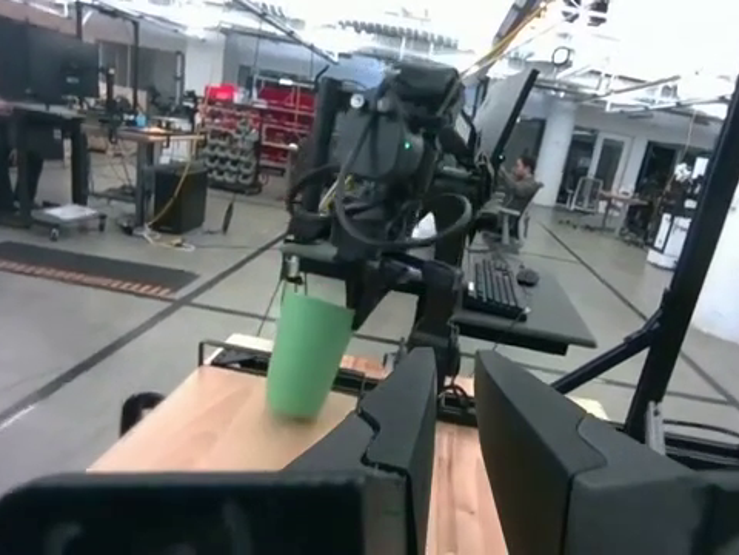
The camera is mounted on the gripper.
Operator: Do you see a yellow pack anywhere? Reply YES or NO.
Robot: NO
Operator: At which pixel can you see the green cup, and how far away, in meters?
Robot: [302, 355], 0.5 metres
Operator: What distance separates the surface at [585, 51] from the camera, in meters? Roughly is fine.
Robot: about 4.5 metres
Operator: From the camera's point of view, is the surface at [718, 45] or the surface at [174, 512] farther away?
Robot: the surface at [718, 45]
